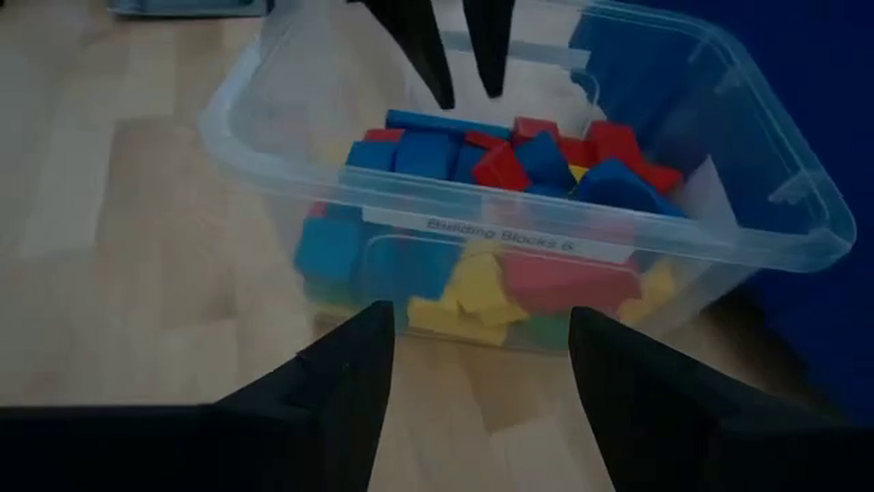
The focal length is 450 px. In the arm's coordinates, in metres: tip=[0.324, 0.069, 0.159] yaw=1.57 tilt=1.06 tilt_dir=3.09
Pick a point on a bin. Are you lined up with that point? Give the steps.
Bin: at (484, 257)
Spot straight below the gripper: (433, 481)
Offset right in the image ≈ 0.015 m
Offset up in the image ≈ 0.069 m
Image right, in the arm's axes = (cos(yaw), sin(yaw)) = (cos(1.57), sin(1.57)) = (0.001, 1.000)
Image up, in the arm's axes = (-sin(yaw), cos(yaw)) = (-1.000, 0.001)
Move = offset right × image right + offset up × image up = 0.015 × (0.001, 1.000) + 0.069 × (-1.000, 0.001) = (-0.069, 0.015) m
New position = tip + move = (0.324, 0.069) + (-0.069, 0.015) = (0.255, 0.084) m
Distance to move = √((-0.069)² + 0.015²) = 0.071 m
Lined up (within 0.02 m)? 0.071 ≥ 0.02, so no
